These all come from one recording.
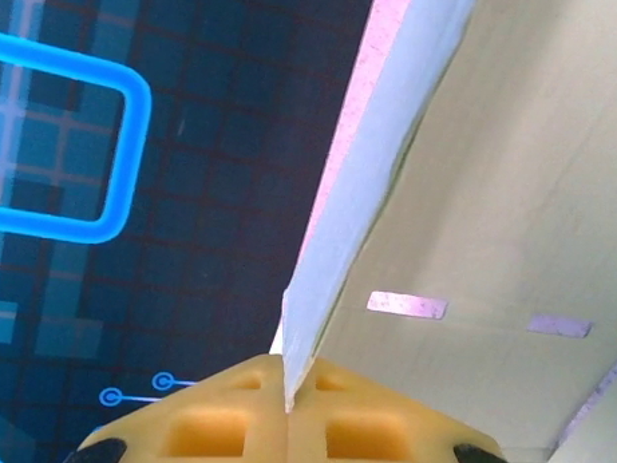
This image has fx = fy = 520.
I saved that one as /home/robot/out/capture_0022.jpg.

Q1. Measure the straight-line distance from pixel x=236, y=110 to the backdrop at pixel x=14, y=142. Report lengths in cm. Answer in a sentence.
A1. A string stretched from pixel x=236, y=110 to the backdrop at pixel x=14, y=142 would measure 15.3cm.

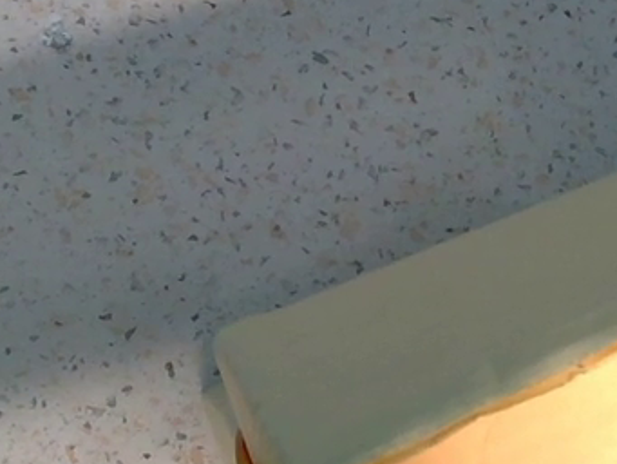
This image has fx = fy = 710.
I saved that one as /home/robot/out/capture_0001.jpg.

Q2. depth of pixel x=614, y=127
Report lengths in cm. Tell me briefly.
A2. The z-distance from the camera to pixel x=614, y=127 is 22.1cm.

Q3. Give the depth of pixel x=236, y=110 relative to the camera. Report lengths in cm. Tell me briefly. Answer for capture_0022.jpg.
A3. From the lens, pixel x=236, y=110 is about 37.8cm away.

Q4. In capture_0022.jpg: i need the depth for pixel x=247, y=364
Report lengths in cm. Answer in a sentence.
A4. Relative to the camera, pixel x=247, y=364 sits at a depth of 8.6cm.

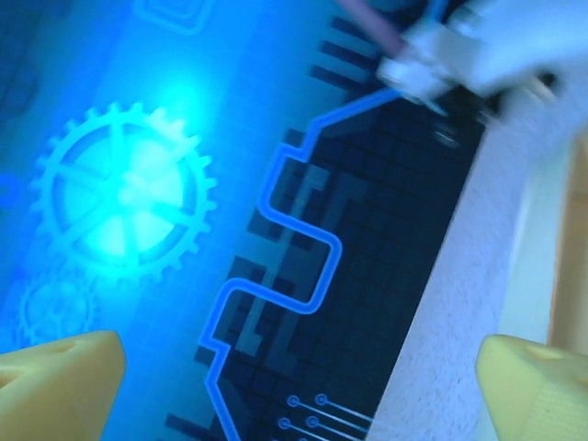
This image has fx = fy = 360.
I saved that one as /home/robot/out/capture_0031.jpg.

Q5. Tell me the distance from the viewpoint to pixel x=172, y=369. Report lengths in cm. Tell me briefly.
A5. Pixel x=172, y=369 sits 55.0cm from the camera.

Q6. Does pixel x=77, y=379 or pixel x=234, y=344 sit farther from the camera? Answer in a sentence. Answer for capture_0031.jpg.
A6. When pixel x=77, y=379 and pixel x=234, y=344 are compared by camera distance, the farther is pixel x=234, y=344.

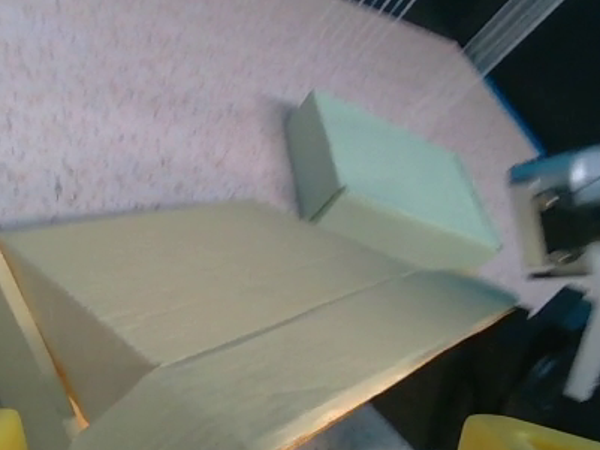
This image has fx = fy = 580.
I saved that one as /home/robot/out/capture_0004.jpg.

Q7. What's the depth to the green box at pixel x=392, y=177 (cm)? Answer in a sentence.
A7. From the viewpoint of this photo, the green box at pixel x=392, y=177 is 41.6cm away.

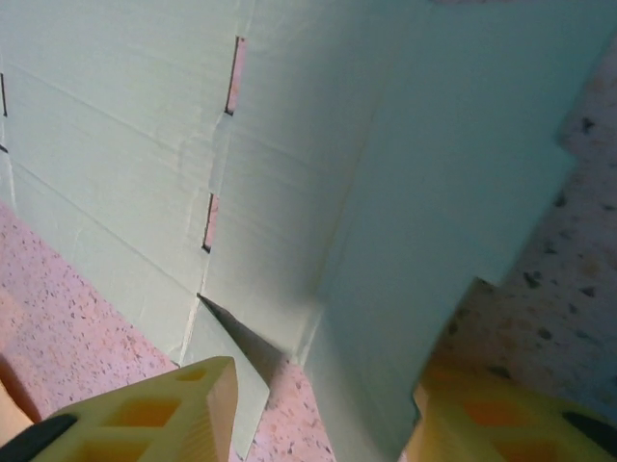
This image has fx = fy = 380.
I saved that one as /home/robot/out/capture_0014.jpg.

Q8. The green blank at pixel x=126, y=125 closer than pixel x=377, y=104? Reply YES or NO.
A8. NO

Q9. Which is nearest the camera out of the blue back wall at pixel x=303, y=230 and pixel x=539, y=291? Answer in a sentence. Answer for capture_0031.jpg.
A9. Checking the blue back wall at pixel x=303, y=230 against pixel x=539, y=291, the one with less depth is pixel x=539, y=291.

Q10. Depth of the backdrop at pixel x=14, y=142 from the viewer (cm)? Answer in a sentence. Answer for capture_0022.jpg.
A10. From where the picture was taken, the backdrop at pixel x=14, y=142 is about 33.9cm away.

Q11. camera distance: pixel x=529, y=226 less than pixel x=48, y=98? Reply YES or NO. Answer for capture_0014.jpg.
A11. YES

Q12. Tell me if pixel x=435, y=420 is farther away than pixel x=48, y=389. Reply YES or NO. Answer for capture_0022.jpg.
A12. NO

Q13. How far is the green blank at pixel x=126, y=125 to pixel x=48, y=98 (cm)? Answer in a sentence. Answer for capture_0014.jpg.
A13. distance from the green blank at pixel x=126, y=125 to pixel x=48, y=98 is roughly 5.5cm

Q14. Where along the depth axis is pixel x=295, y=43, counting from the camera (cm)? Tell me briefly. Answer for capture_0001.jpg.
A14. The camera's distance to pixel x=295, y=43 comes out to 20.4cm.

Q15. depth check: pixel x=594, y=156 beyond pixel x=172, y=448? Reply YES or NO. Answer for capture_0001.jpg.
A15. YES

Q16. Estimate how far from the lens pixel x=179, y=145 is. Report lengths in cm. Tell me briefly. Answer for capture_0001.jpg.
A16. Measured from the camera, pixel x=179, y=145 is 19.4cm away.

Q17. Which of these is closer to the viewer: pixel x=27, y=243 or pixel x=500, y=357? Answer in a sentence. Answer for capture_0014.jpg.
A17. Checking pixel x=27, y=243 against pixel x=500, y=357, the one with less depth is pixel x=500, y=357.

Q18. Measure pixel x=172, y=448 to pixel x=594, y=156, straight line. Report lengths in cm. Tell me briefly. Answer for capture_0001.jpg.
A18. As the crow flies, pixel x=172, y=448 to pixel x=594, y=156 is 15.2cm.

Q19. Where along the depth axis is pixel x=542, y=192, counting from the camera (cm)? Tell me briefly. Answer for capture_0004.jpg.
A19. In camera coordinates, pixel x=542, y=192 has a depth of 19.7cm.

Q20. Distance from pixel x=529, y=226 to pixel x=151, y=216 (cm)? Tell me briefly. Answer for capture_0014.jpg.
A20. Pixel x=151, y=216 and pixel x=529, y=226 are 12.2cm apart.

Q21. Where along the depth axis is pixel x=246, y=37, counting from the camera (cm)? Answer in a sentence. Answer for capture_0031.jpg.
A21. Seen from the camera, pixel x=246, y=37 lies at a depth of 56.2cm.

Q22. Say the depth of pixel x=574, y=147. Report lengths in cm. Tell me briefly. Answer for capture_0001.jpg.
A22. Pixel x=574, y=147 sits 21.8cm from the camera.

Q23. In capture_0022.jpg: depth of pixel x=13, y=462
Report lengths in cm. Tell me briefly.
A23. The depth of pixel x=13, y=462 is 41.9cm.

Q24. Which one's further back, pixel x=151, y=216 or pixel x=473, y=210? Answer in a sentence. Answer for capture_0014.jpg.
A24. Between pixel x=151, y=216 and pixel x=473, y=210, the object deeper in the scene is pixel x=151, y=216.

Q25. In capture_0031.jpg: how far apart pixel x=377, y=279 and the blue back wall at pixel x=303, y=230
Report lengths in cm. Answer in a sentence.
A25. The direct distance between pixel x=377, y=279 and the blue back wall at pixel x=303, y=230 works out to 13.7cm.

